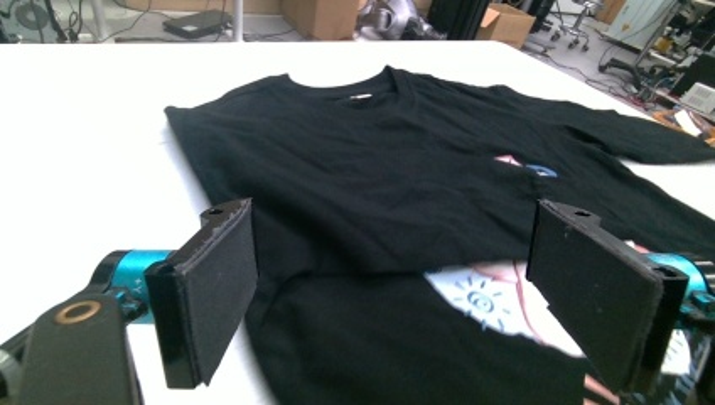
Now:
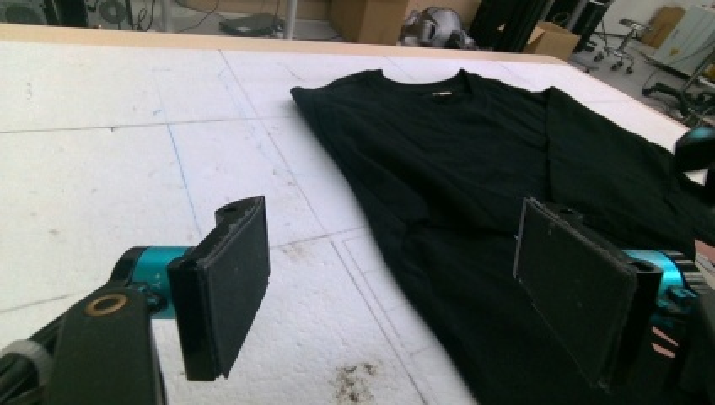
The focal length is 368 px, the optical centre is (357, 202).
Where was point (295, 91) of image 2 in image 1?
[169, 111]
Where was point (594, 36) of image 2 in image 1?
[550, 15]
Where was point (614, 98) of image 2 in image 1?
[559, 84]
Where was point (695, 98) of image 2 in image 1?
[647, 72]
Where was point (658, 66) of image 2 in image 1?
[612, 42]
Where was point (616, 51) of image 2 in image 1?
[571, 29]
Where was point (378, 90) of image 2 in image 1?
[283, 98]
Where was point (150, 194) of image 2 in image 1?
out of view
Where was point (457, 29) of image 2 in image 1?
[414, 16]
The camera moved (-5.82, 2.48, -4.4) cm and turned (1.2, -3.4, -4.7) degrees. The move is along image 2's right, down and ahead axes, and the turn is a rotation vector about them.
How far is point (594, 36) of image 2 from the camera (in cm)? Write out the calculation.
Same point in image 1: (550, 15)
Lens distortion: small
With the camera's turn undone = (550, 15) rotated by (-1.2, 3.4, 4.7) degrees = (592, 36)
Shift in x = 592 - 594 = -2 px, too small to triangulate
Depth by eye ~ 351.9 cm
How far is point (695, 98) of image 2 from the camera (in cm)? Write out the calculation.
Same point in image 1: (647, 72)
Lens distortion: small
With the camera's turn undone = (647, 72) rotated by (-1.2, 3.4, 4.7) degrees = (692, 100)
Shift in x = 692 - 695 = -3 px, too small to triangulate
Depth by eye ~ 305.5 cm
